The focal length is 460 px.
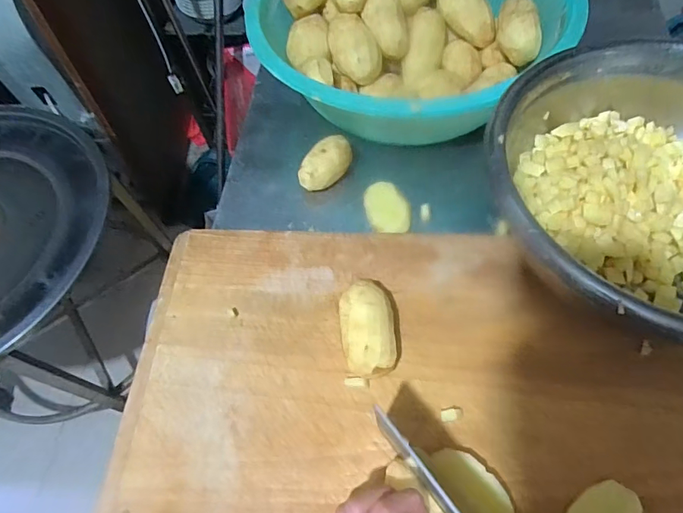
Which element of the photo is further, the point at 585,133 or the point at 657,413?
the point at 585,133

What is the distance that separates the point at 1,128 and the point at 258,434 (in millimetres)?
998

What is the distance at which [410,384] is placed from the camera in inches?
16.72

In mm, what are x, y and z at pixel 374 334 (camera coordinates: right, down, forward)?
(30, 70, 412)

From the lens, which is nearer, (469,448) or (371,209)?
(469,448)

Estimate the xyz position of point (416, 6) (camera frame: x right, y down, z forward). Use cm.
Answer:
(10.0, -32.8, 60.7)

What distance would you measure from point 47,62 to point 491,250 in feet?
3.753

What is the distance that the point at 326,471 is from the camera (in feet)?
1.292

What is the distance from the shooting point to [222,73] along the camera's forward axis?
1101mm

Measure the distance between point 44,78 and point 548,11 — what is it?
3.690 feet

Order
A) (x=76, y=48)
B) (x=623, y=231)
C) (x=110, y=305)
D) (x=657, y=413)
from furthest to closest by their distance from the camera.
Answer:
1. (x=110, y=305)
2. (x=76, y=48)
3. (x=623, y=231)
4. (x=657, y=413)

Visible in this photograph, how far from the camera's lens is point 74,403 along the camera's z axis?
1.135 metres

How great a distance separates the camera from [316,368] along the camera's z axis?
0.438 meters

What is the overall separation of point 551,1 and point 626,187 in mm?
268

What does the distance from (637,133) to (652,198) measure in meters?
0.095

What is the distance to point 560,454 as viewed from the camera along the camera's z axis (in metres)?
0.378

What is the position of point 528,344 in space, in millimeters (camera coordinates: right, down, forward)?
(175, 83, 427)

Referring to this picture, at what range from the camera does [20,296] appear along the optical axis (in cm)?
79.4

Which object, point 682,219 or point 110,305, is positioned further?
point 110,305

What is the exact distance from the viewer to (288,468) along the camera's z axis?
1.301 feet

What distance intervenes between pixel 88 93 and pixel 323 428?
3.264 feet

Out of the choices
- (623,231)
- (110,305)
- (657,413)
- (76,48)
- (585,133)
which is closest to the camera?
(657,413)

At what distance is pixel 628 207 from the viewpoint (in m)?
0.434
